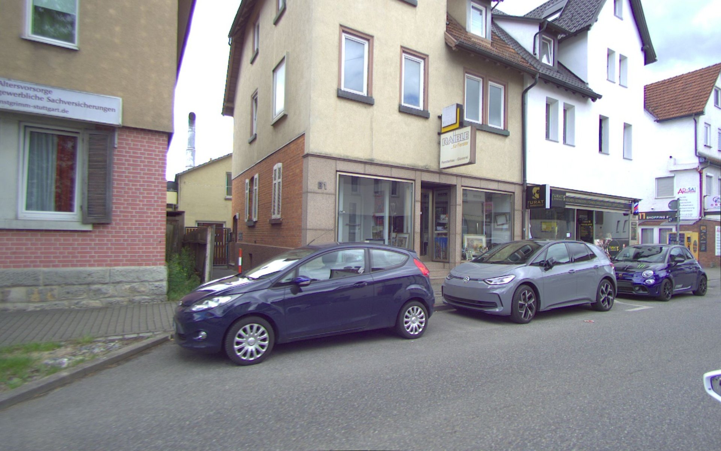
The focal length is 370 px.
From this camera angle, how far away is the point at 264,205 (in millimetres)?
12535

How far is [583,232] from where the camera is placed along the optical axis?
15.9 m

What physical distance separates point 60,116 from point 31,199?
1661 millimetres

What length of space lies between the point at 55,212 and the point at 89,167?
3.34ft

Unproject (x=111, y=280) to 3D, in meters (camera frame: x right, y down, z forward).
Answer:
(-4.85, 0.97, 7.14)

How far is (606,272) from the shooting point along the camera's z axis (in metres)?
8.35

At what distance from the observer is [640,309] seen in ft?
26.8

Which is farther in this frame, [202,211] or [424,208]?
[202,211]

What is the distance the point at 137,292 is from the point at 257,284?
429 cm

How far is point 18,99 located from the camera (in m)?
6.31

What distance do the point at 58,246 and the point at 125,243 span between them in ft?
3.45

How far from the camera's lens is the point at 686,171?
850 inches

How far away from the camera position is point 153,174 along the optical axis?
24.9 feet

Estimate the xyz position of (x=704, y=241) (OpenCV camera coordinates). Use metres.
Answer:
(20.23, 0.77, 21.93)

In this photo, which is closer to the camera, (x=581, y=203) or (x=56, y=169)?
(x=56, y=169)

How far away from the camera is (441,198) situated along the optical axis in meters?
14.0

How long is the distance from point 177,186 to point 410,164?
686 inches

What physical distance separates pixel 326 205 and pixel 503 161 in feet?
22.9

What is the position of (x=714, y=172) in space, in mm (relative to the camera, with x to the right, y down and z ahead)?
(21736, -3288, 22874)

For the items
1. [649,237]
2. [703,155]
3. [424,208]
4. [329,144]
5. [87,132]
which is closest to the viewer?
[87,132]

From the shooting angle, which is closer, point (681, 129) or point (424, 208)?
point (424, 208)

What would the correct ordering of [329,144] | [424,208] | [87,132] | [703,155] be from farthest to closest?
[703,155], [424,208], [329,144], [87,132]

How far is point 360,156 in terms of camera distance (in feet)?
33.0
